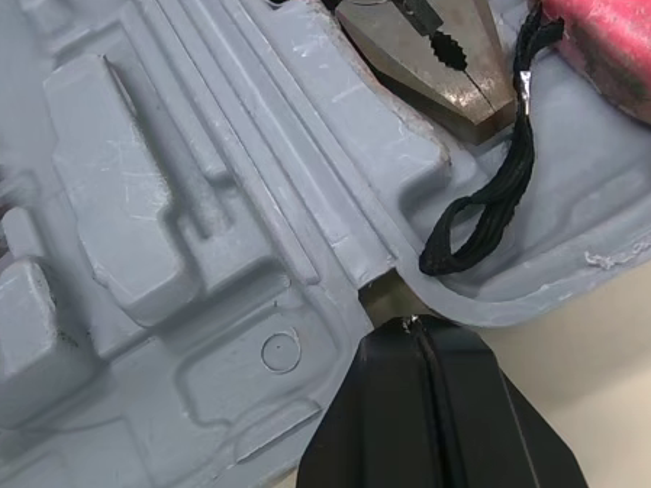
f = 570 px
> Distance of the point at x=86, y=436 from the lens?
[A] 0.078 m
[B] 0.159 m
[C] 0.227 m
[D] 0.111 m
[D]
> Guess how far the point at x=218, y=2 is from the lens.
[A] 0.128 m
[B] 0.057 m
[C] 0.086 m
[A]
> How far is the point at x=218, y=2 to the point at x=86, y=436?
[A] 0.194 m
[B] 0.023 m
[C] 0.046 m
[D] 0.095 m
[D]
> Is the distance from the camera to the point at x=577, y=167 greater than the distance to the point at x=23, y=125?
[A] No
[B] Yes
[A]
